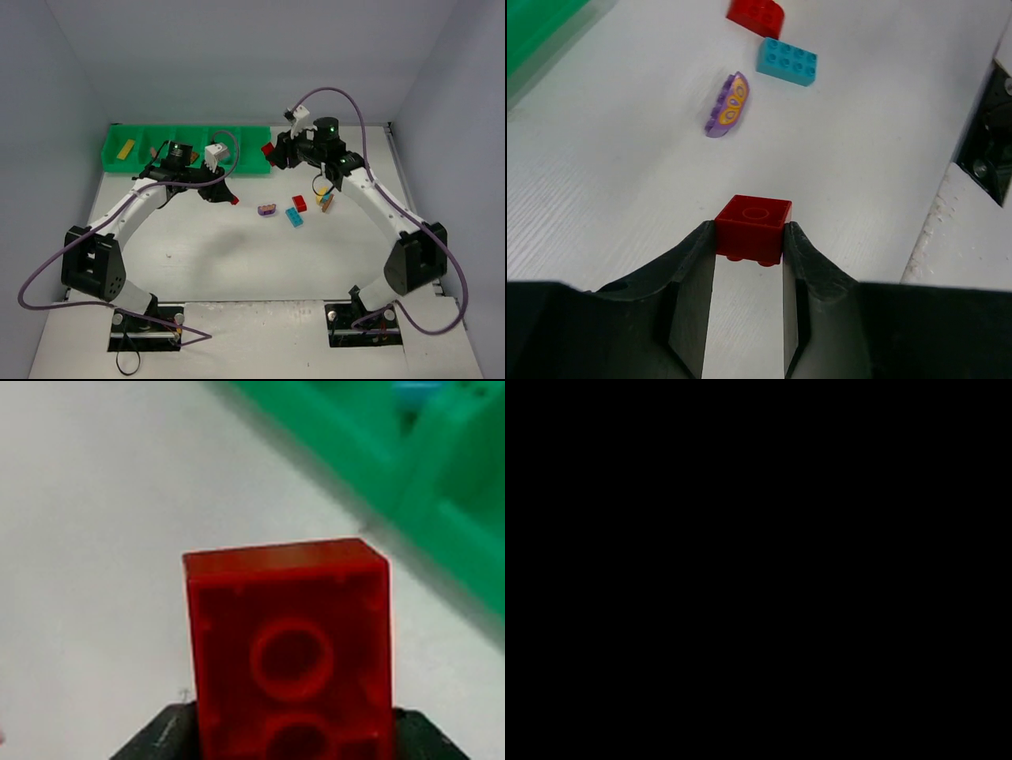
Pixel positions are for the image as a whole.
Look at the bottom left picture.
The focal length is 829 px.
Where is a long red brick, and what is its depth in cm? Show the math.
Pixel: (290, 727)
Edges: (202, 743), (392, 725)
Size in the image = √((392 - 202)² + (743 - 725)²) = 191 px
Actual size ≈ 3.1 cm
Depth = focal length · actual size / size in the image = 829 · 3.1 / 191 = 13.5 cm
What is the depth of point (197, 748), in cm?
13.6
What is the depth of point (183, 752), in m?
0.125
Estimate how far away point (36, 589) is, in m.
0.461
